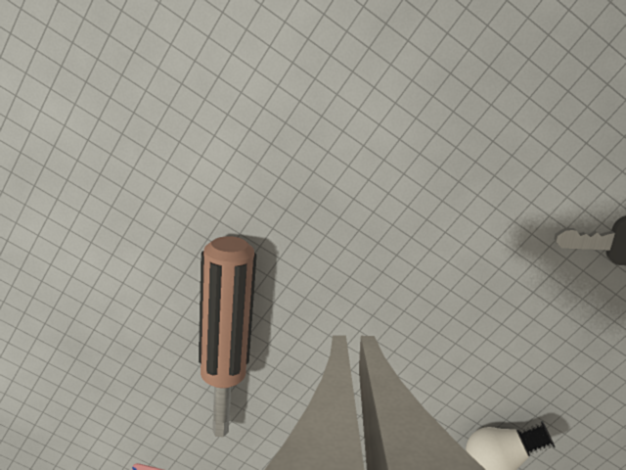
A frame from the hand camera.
In the approach direction, what's the distance between the fingertips and the bulb near (507, 446), in cm? Just the number.
8.6
Along the approach direction, how far is the screwdriver near (225, 319) past the fingertips, in cm? Just the number.
8.4
State whether the bulb near (507, 446) appears left or right of the gripper.
right
Advance the TCP 5 cm along its approach direction: would it remain short of the key near (598, 241)? Return a boolean.
True
In your own frame, how far and which ways do you need to move to touch the surface at (26, 448), in cm? Just the number. Use signs: + is right and up and forward.
[-17.0, -14.4, 10.8]
Would you say the key near (598, 241) is left or right of the gripper?
right
